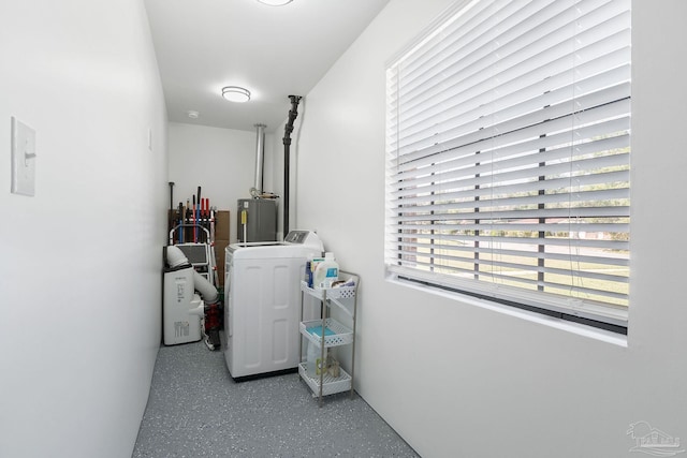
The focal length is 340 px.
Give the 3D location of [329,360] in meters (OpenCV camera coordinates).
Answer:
(-0.11, 1.00, 2.58)

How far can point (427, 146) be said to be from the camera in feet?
5.91

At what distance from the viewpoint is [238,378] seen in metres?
2.66

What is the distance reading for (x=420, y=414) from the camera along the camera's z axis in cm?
180

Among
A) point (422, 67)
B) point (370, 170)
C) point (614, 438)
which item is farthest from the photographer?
point (370, 170)

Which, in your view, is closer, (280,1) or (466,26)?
(466,26)

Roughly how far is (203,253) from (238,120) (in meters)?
1.78

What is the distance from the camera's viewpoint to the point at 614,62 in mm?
1032

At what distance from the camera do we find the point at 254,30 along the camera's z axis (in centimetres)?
241

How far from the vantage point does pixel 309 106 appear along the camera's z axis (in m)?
3.46

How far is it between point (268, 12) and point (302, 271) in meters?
1.88

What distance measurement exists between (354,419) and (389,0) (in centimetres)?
260

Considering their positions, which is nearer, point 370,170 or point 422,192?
point 422,192

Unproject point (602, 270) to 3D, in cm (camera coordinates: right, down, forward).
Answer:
(83, 13, 109)

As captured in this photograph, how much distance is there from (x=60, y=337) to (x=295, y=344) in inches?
85.3

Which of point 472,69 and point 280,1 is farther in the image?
point 280,1

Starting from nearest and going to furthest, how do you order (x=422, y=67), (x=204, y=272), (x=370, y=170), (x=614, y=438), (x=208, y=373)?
(x=614, y=438), (x=422, y=67), (x=370, y=170), (x=208, y=373), (x=204, y=272)

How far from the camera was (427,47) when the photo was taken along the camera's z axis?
1798mm

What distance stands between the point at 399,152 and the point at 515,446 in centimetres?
150

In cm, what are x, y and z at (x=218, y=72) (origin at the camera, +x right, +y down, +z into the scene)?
(-112, -141, 307)

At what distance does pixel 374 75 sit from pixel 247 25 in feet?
3.11

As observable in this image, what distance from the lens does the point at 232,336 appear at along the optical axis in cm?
267

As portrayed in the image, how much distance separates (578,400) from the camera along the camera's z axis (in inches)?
42.2
